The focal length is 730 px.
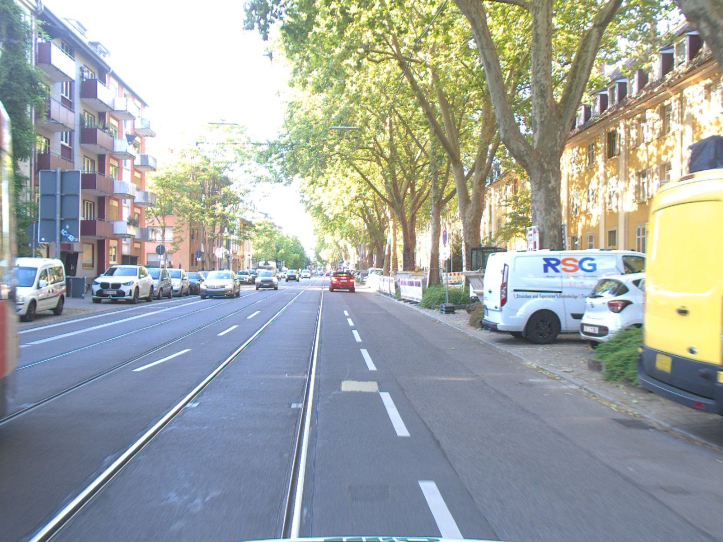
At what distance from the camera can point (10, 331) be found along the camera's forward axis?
6.36 m

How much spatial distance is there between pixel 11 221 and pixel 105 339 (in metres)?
8.88

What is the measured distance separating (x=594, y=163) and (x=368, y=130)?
1493 cm

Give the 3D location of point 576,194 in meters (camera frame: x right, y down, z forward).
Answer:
(14.90, -5.05, 50.84)

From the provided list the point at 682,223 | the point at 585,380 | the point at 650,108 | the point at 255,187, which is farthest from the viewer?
the point at 255,187

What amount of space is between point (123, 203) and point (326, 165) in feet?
54.0

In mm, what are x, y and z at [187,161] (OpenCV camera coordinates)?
(-17404, -10464, 72623)

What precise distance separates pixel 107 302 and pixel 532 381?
24166 millimetres

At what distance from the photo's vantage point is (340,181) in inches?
2187

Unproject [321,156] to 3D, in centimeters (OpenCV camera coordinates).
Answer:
(-274, -755, 5024)

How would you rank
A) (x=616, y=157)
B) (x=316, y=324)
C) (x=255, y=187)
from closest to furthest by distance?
(x=316, y=324) < (x=616, y=157) < (x=255, y=187)

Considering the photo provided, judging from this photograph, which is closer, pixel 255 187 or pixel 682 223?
pixel 682 223

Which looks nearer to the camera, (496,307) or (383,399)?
(383,399)

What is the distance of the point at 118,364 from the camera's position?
11.4 meters

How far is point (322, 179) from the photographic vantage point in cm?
5897

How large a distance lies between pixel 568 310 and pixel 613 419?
321 inches

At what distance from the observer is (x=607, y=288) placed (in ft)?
46.2

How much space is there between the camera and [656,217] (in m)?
7.84

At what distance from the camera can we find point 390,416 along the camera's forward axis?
757 cm

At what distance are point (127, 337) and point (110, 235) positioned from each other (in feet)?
115

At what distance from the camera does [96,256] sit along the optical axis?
49.3 m

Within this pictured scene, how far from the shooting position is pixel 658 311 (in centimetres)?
772

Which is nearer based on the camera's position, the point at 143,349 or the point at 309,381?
the point at 309,381
